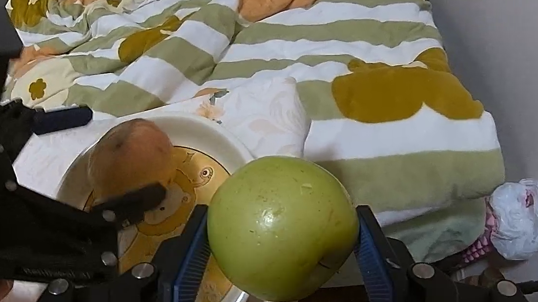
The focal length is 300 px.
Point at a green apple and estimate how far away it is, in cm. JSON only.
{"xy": [281, 226], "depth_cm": 8.7}
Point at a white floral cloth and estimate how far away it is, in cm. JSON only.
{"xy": [265, 117], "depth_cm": 26.7}
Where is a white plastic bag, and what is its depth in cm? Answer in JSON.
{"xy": [519, 218], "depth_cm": 41.7}
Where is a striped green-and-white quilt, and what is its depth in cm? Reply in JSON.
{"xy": [279, 48], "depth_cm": 63.0}
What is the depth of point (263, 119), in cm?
26.6
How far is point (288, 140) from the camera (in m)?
0.248
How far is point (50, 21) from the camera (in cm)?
78.1
